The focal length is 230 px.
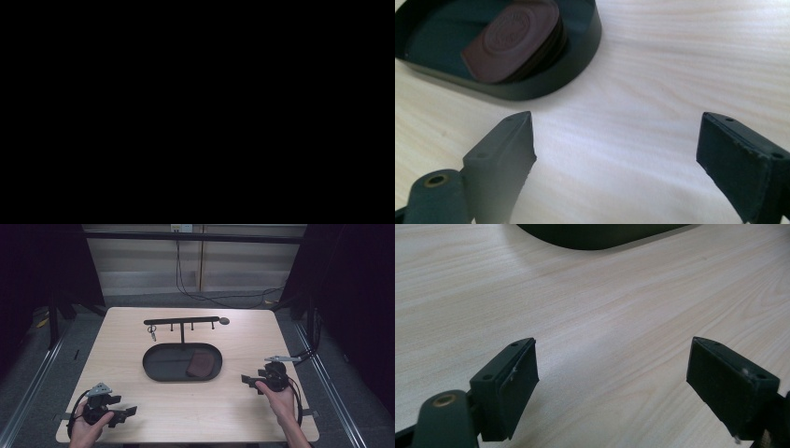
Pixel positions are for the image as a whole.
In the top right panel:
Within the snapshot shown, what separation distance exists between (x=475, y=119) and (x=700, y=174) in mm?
206

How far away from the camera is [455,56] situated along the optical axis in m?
0.284

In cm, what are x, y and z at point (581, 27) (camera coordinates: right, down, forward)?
(-1.1, -9.0, 24.6)

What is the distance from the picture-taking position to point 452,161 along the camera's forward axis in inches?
8.39

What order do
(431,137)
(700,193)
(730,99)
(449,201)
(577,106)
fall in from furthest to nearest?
(431,137) > (577,106) > (730,99) > (700,193) > (449,201)

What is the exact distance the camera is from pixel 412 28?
1.088 ft

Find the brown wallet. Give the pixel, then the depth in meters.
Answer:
(512, 35), 0.222 meters

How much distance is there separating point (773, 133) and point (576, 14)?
0.213 meters

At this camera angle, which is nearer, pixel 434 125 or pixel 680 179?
pixel 680 179

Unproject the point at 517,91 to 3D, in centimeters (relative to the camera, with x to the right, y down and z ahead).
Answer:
(-6.7, -1.9, 20.8)

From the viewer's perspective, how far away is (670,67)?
0.200 m

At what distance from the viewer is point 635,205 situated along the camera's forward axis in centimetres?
15.8

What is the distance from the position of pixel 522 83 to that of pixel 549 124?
1.64 inches

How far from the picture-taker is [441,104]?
9.94 inches

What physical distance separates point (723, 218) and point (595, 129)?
0.106 m

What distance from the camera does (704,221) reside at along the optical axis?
5.66 inches

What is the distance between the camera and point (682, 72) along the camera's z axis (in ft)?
0.638

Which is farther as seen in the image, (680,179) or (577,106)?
(577,106)
